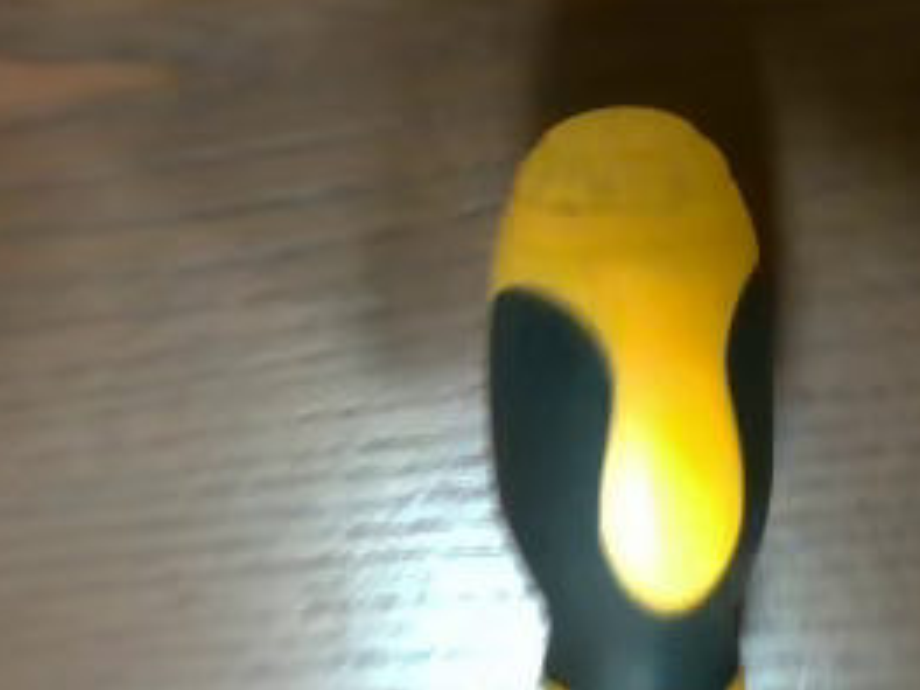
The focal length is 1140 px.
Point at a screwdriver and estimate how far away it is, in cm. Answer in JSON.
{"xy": [631, 316], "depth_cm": 10.3}
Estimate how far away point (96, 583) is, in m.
0.150
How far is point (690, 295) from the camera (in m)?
0.104
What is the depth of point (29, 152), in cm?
13.2
